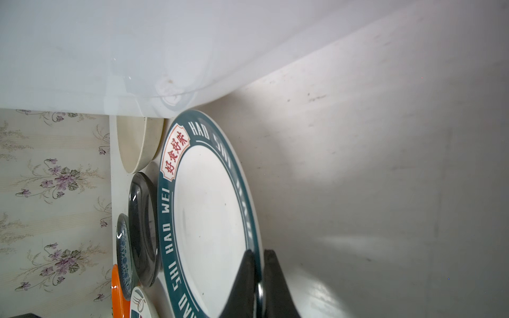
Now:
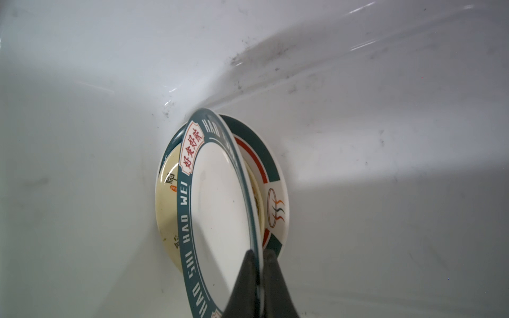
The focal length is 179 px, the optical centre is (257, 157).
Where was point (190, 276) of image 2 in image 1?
moved
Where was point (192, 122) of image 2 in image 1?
moved
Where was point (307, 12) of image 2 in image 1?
out of view
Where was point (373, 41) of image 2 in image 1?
out of view
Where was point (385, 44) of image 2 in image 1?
out of view
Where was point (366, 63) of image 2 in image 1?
out of view
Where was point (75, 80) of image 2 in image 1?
out of view
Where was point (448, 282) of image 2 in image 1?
out of view
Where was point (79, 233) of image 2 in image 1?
out of view
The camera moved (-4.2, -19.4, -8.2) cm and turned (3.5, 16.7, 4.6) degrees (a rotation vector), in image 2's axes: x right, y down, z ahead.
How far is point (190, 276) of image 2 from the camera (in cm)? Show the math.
In image 1: it moved, so can't triangulate
Depth ≈ 17.3 cm
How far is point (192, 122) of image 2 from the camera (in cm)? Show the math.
In image 1: it moved, so can't triangulate
Depth ≈ 15.8 cm
